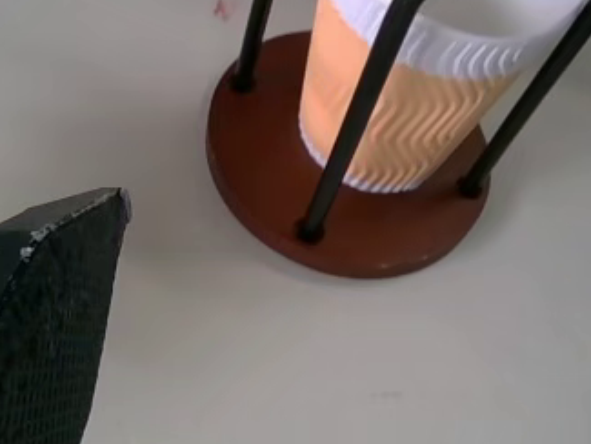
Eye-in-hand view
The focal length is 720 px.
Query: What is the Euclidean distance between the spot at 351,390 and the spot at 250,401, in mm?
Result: 32
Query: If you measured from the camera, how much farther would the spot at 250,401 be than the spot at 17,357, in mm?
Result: 149
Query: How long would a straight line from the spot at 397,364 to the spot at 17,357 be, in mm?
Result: 178
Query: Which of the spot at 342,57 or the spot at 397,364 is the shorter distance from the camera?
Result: spot at 342,57
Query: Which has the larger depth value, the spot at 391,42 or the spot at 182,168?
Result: spot at 182,168
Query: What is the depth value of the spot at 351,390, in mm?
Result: 227
